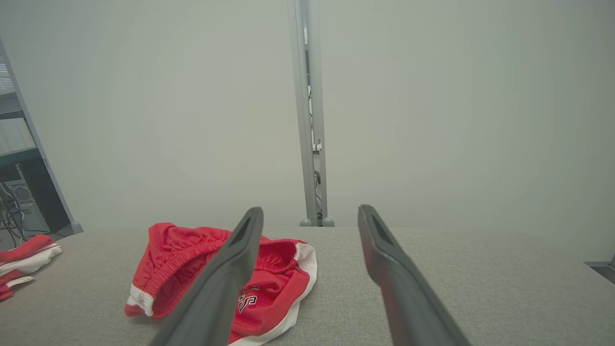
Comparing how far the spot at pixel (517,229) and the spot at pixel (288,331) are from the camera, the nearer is the spot at pixel (288,331).
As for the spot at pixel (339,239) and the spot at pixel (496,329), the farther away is the spot at pixel (339,239).
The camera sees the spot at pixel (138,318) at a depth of 27 centimetres.
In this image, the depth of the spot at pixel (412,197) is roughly 69 centimetres.
